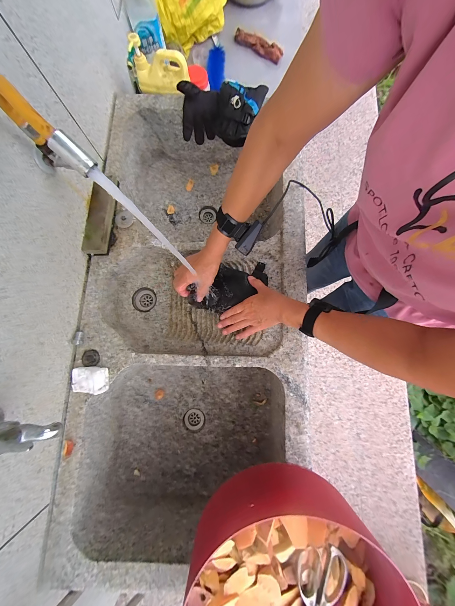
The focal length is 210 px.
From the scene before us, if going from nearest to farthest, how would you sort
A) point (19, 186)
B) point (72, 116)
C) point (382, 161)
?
point (382, 161) < point (19, 186) < point (72, 116)

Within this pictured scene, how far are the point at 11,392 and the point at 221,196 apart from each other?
2.519 ft

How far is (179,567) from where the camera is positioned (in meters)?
0.419

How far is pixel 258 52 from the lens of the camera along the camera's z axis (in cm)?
84.1

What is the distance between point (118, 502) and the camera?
0.550m

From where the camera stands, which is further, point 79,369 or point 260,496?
point 79,369

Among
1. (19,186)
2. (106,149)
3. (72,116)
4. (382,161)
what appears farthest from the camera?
(106,149)

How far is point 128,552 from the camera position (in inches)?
17.18

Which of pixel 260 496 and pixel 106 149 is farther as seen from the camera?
pixel 106 149

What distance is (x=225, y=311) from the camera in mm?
516

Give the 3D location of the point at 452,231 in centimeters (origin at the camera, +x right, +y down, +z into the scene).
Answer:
(18.3, -5.8, 17.0)

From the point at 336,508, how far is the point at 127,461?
0.556m

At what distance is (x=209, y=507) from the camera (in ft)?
1.331

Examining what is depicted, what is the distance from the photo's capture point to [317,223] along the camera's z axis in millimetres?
1365

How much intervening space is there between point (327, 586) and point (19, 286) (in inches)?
28.60

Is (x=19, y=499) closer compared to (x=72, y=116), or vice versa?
(x=19, y=499)

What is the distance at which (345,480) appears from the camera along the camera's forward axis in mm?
1106

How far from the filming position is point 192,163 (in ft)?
2.531

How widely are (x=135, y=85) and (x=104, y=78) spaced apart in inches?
8.03

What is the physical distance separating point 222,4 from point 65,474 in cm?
157.8

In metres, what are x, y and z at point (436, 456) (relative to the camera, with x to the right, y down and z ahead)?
(1.240, 0.910, 1.242)

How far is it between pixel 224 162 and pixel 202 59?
45.1cm

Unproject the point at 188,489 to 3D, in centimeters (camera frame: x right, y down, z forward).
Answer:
(-11.2, 53.6, 60.0)
